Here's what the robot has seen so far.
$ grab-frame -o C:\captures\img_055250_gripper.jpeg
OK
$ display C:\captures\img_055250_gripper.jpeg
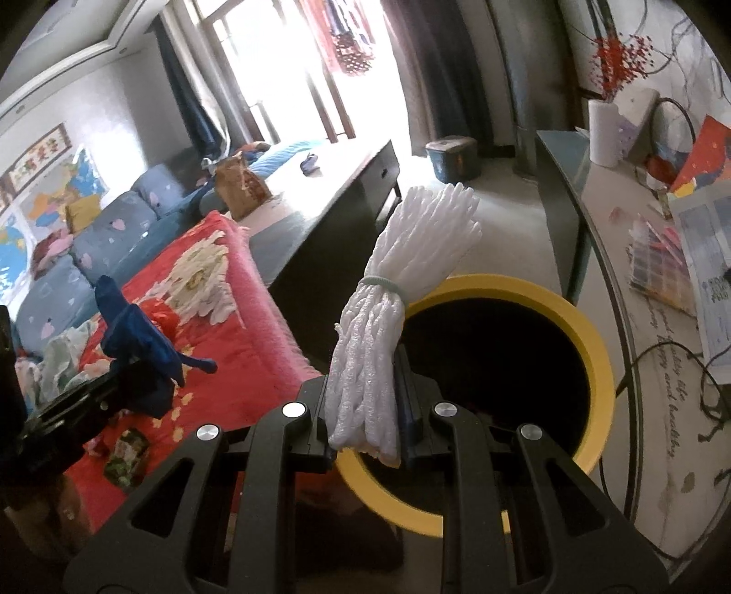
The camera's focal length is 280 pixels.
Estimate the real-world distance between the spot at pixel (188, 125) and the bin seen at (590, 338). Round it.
319 cm
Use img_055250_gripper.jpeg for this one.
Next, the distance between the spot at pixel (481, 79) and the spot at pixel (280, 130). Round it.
194 cm
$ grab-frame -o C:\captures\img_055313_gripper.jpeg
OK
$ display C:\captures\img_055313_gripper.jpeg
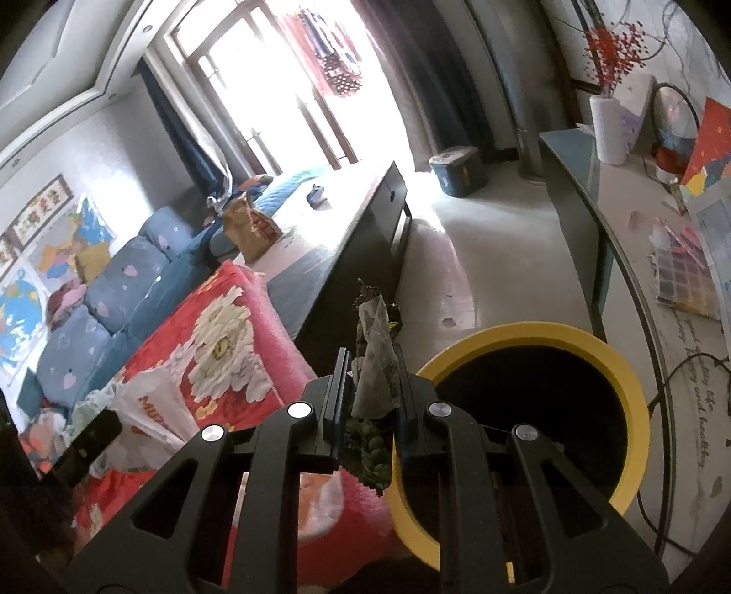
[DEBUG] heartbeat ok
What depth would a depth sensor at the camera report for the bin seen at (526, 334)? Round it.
27 cm
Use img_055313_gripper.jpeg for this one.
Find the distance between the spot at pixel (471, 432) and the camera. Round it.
6 cm
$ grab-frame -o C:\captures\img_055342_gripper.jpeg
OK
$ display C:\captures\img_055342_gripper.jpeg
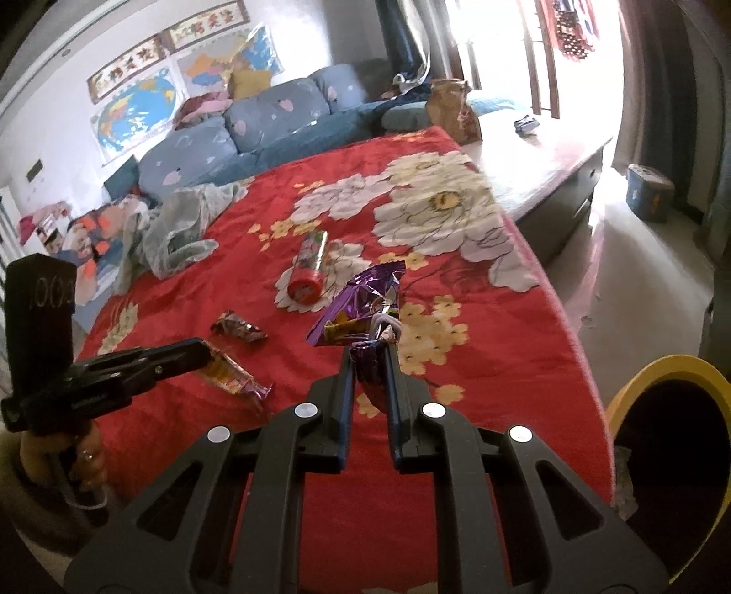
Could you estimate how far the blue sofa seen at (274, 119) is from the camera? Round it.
215 cm
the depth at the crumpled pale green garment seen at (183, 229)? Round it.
43 cm
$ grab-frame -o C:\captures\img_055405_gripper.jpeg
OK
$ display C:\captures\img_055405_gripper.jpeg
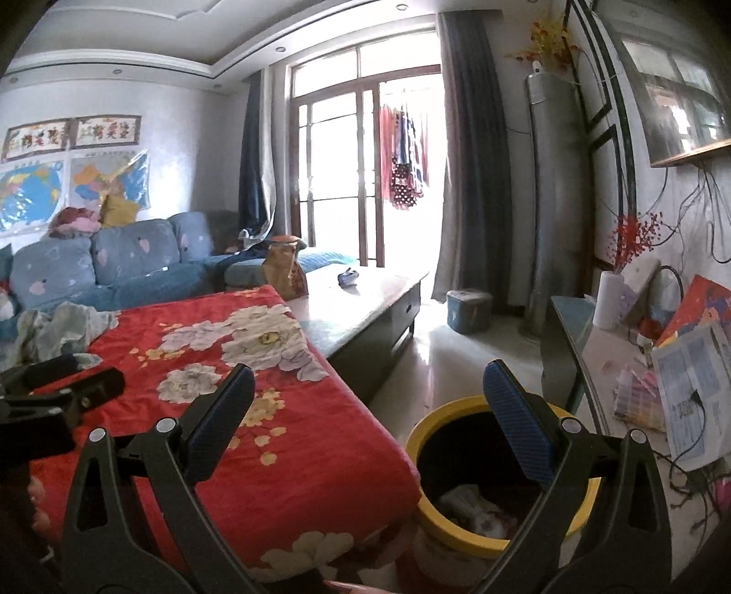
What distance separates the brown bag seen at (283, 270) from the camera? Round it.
118 cm
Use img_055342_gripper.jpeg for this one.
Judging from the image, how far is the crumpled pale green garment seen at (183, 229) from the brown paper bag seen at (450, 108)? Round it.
91 cm
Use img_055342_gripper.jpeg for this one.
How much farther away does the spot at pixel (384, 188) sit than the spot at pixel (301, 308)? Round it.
13 cm
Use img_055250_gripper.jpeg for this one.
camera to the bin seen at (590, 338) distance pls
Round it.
20 cm
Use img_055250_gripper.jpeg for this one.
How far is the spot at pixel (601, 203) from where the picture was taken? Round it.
44 cm
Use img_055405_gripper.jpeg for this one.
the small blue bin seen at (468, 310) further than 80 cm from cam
yes
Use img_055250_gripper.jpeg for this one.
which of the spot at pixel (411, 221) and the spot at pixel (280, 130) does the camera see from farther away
the spot at pixel (280, 130)
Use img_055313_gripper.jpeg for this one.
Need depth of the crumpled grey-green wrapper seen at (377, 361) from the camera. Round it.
9 cm
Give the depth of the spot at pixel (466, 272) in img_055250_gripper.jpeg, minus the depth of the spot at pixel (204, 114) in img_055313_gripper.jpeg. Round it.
-99 cm
